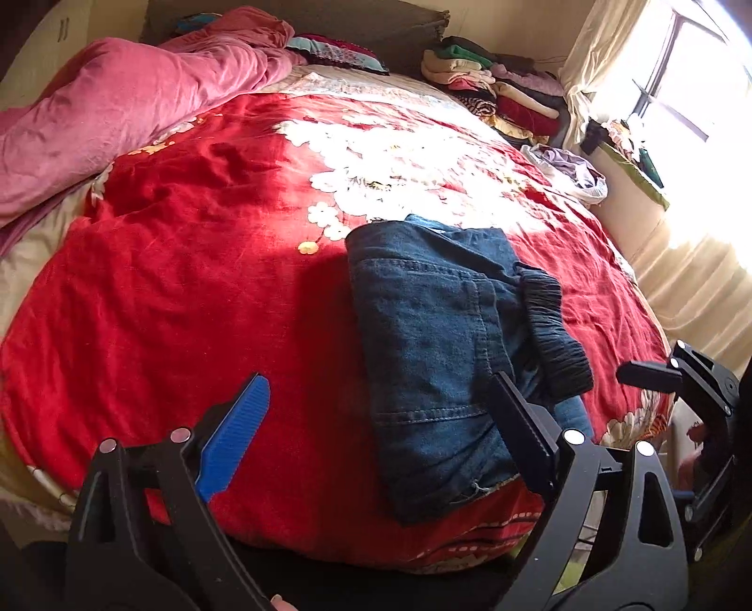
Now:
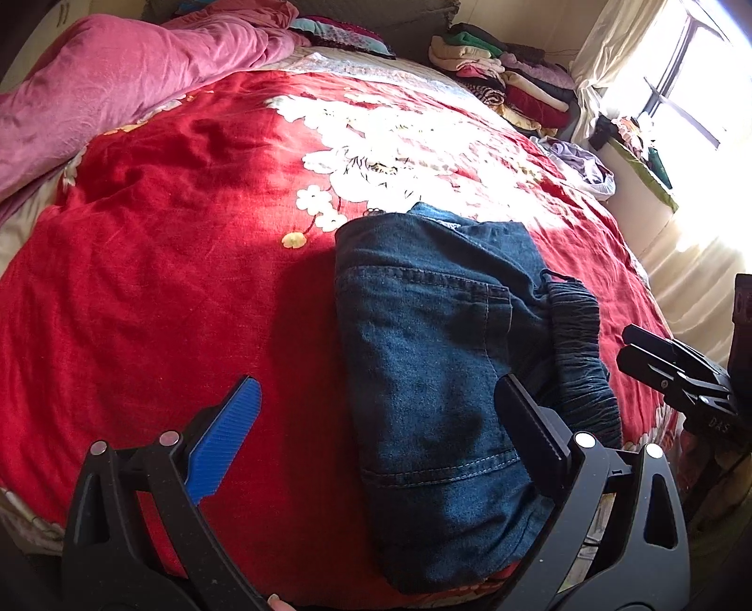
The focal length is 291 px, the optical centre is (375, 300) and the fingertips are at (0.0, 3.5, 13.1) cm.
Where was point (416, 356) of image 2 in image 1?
[421, 320]
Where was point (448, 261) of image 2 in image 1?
[437, 257]
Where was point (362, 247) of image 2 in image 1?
[371, 245]
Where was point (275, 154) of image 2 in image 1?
[287, 176]
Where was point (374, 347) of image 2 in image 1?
[386, 316]
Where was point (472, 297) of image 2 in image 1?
[460, 279]
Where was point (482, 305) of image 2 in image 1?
[469, 285]
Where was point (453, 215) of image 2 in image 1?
[439, 223]
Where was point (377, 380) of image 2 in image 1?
[390, 340]
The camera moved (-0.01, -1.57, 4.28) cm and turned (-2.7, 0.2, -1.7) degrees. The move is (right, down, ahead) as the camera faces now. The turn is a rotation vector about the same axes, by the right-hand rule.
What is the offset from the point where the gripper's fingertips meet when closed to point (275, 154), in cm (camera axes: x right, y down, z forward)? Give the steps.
In image 1: (287, 176)
Lens distortion: too large to triangulate
Depth: about 22.4 cm
Right of the camera: about -8.9 cm
Down from the camera: about -12.9 cm
Offset = (right, down, depth) - fingertips = (-8.9, -12.9, 22.4) - (0.0, 3.5, 13.1) = (-8.9, -16.4, 9.3) cm
Between the fingers? no
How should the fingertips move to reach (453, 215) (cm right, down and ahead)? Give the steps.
In image 1: (439, 223)
Lens distortion: small
With the camera's turn undone = (439, 223) rotated by (2.7, -0.2, 1.7) degrees = (441, 210)
Disparity in x = 441 - 453 = -12 px
Pixels from centre = 441 - 375 = 66 px
Depth = (focal length * move right - pixels from centre * move ahead) / disparity = (291 * (-0.01) - 66 * 4.28) / (-12) = (-2.91 - 282.48) / (-12) = -285.39 / (-12) = 23.8 cm
Right of the camera: about 6.8 cm
Down from the camera: about -7.4 cm
Offset = (right, down, depth) - fingertips = (6.8, -7.4, 23.8) - (0.0, 3.5, 13.1) = (6.8, -10.9, 10.7) cm
Between the fingers? no
